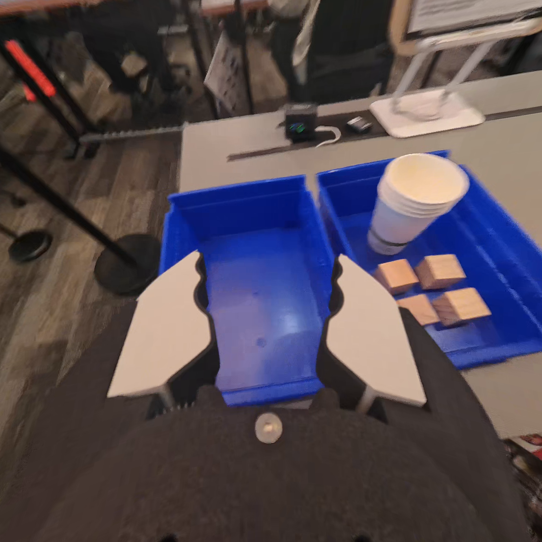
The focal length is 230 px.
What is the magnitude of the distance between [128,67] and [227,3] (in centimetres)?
201.4

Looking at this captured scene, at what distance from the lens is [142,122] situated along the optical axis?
6.563 feet

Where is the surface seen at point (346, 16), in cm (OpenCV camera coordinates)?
(31.8, -107.2, 95.9)

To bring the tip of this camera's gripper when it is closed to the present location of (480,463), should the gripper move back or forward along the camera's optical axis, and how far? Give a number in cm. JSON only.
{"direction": "back", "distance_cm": 9.6}

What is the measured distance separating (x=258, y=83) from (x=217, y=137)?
7.295ft

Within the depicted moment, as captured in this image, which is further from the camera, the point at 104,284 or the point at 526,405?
the point at 104,284

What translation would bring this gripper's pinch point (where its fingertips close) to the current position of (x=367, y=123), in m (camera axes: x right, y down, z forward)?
(0.244, -0.361, 0.428)

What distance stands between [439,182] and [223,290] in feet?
1.095

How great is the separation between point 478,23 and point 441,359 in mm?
663

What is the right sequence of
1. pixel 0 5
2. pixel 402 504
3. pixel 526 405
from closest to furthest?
1. pixel 402 504
2. pixel 526 405
3. pixel 0 5

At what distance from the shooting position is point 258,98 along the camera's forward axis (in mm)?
2089

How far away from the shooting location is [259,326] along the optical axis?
1.125 ft

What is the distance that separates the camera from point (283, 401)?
297 millimetres

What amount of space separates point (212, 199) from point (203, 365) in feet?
1.085

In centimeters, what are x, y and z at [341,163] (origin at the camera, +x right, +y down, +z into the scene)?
(15.9, -24.1, 50.9)

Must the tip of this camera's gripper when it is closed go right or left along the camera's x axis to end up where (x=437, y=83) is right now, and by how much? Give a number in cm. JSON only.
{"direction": "right", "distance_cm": 148.0}

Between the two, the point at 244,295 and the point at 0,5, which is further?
the point at 0,5

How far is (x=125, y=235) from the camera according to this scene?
1.321 meters

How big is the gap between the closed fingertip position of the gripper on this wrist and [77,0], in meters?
1.823

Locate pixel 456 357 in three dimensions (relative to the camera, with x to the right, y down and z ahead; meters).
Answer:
(0.214, 0.100, 0.263)

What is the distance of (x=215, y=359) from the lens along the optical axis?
0.073 metres

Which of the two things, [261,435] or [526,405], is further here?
[526,405]

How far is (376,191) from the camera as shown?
39.5cm

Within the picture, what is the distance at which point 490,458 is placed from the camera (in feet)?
0.160

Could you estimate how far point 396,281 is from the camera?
1.050 feet

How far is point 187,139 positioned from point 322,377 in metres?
0.679

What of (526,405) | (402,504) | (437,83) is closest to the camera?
(402,504)
